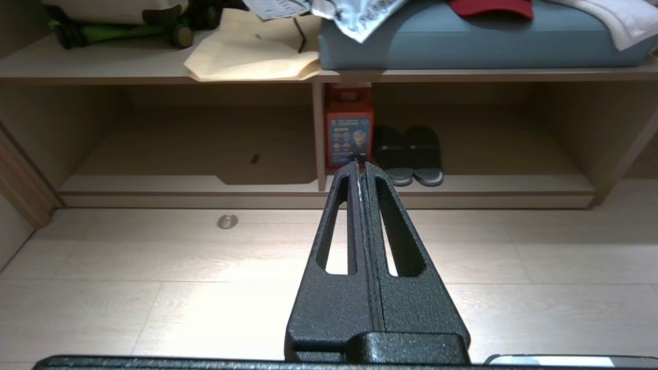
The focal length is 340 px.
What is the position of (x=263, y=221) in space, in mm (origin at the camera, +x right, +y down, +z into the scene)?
(-194, 108, 997)

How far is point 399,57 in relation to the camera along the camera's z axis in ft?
2.397

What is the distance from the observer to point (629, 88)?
33.56 inches

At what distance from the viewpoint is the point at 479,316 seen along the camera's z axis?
77.4 cm

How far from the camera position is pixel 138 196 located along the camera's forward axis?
1.006 meters

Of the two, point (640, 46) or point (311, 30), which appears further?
point (311, 30)

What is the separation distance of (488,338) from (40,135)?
4.211ft

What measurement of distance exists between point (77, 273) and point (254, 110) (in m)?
0.768

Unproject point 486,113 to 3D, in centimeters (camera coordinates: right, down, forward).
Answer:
(58.9, -26.9, 125.8)

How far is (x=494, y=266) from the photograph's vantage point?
871 mm

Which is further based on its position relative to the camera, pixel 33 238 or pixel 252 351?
pixel 33 238

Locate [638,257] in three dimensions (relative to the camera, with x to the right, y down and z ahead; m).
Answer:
(0.817, 0.193, 0.878)

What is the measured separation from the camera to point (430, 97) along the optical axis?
1.307 metres

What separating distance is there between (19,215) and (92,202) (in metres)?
0.169

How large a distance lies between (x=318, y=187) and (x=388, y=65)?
0.402 metres

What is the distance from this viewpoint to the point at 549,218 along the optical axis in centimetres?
98.1

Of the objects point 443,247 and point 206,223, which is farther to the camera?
point 206,223

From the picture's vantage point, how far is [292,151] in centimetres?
111.9

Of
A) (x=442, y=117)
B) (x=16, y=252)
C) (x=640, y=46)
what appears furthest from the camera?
(x=442, y=117)

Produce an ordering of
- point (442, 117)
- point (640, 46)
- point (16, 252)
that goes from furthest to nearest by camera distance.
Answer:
1. point (442, 117)
2. point (16, 252)
3. point (640, 46)

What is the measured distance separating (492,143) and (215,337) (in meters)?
1.008

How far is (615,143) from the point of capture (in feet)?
2.932

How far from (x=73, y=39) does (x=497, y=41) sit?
1027 millimetres
